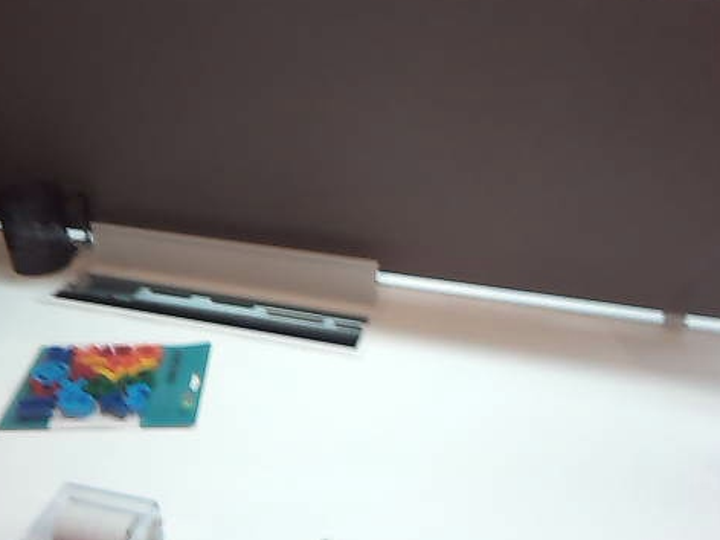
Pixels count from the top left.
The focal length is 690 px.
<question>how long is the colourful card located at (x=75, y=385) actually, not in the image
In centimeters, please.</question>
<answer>17.3 cm.</answer>
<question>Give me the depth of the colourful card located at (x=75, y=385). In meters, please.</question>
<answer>0.655 m.</answer>
